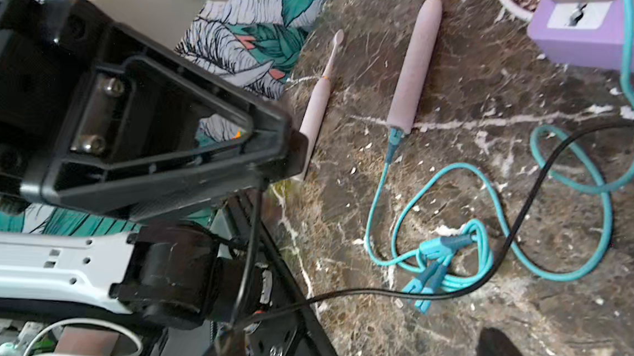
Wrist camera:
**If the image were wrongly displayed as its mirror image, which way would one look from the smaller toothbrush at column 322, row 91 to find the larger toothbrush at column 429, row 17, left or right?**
Left.

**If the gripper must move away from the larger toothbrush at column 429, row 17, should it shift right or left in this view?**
Left.

